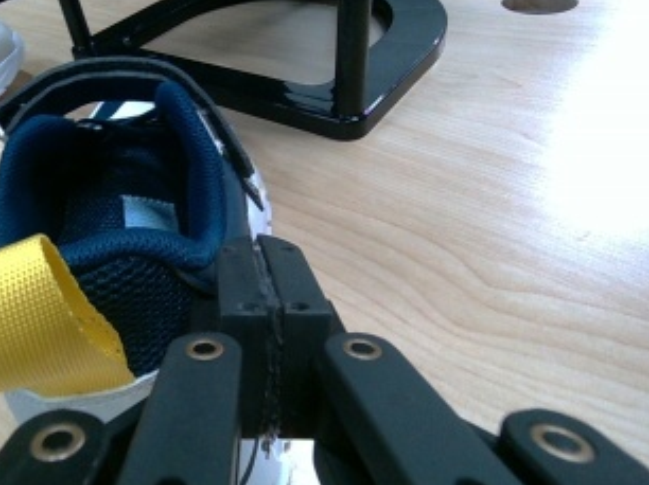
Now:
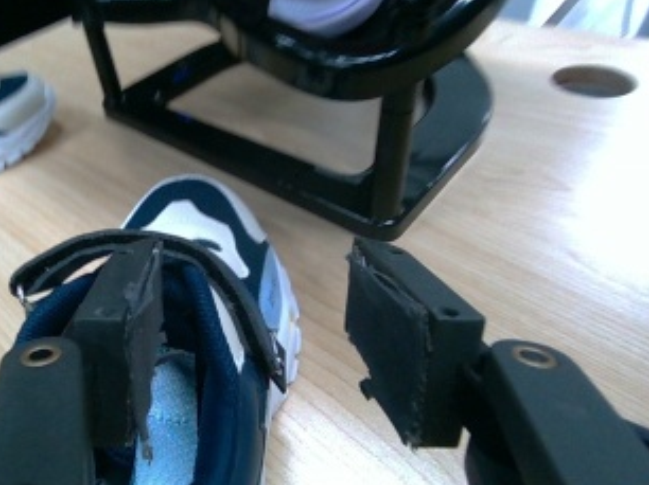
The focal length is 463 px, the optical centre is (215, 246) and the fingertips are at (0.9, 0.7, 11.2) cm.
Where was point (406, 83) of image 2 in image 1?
out of view
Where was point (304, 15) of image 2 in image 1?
out of view
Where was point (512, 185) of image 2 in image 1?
[468, 87]
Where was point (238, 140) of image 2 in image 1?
[208, 67]
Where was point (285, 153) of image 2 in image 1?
[254, 73]
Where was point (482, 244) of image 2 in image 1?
[443, 134]
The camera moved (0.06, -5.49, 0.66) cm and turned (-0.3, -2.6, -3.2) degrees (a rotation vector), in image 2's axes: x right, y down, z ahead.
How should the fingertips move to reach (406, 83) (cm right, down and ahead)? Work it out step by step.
In image 1: out of view, so can't triangulate
Estimated depth ≈ 18.9 cm
Right of the camera = (x - centre x) · depth / focal length = (406 - 215) · 18.9 / 463 = 7.8 cm
Down from the camera = (y - centre y) · depth / focal length = (83 - 246) · 18.9 / 463 = -6.7 cm
Offset = (right, down, depth) - fingertips = (7.8, -6.7, 18.9) - (0.9, 0.7, 11.2) = (6.9, -7.4, 7.7) cm
Between the fingers? no
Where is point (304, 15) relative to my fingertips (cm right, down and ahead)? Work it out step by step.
In image 1: out of view, so can't triangulate
Estimated depth ≈ 20.3 cm
Right of the camera = (x - centre x) · depth / focal length = (304 - 215) · 20.3 / 463 = 3.9 cm
Down from the camera = (y - centre y) · depth / focal length = (15 - 246) · 20.3 / 463 = -10.1 cm
Offset = (right, down, depth) - fingertips = (3.9, -10.1, 20.3) - (0.9, 0.7, 11.2) = (3.0, -10.8, 9.1) cm
Between the fingers? no
